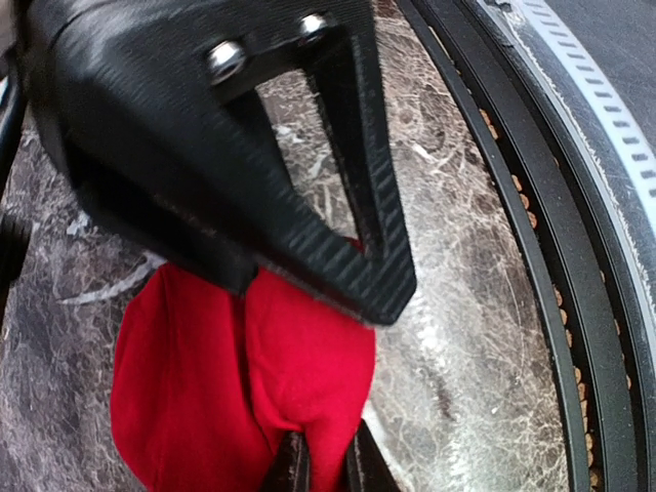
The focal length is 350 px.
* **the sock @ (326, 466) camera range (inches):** 2.8
